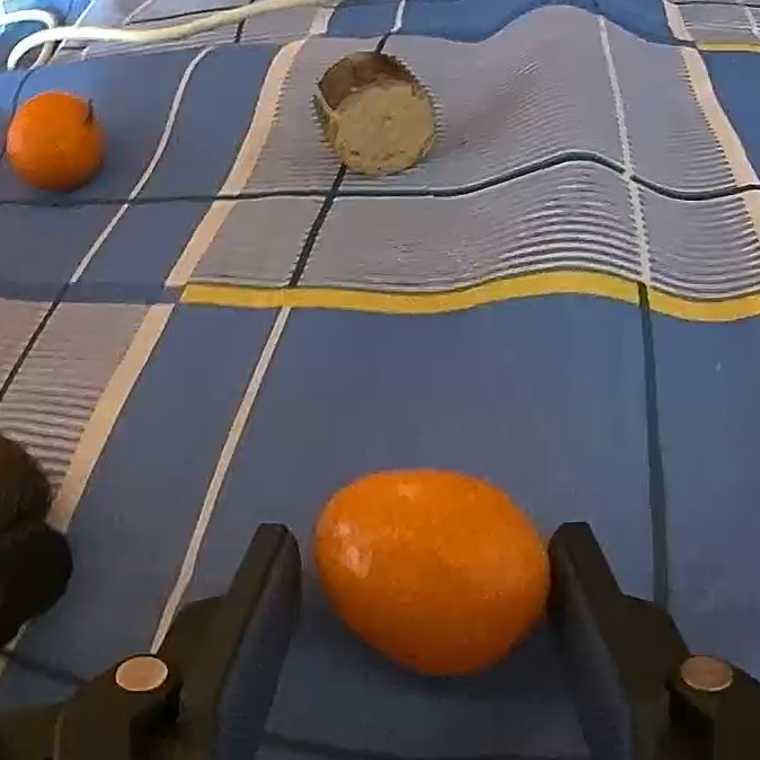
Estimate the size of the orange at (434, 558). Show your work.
Physical span ≈ 3.1 cm
Endpoints: (358, 635), (502, 491)
Span in pixels = sqrt((502 - 358)^2 + (635 - 491)^2) = 204 px
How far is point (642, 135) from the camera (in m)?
0.204
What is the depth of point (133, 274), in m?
0.196
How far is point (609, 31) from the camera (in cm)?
24.3
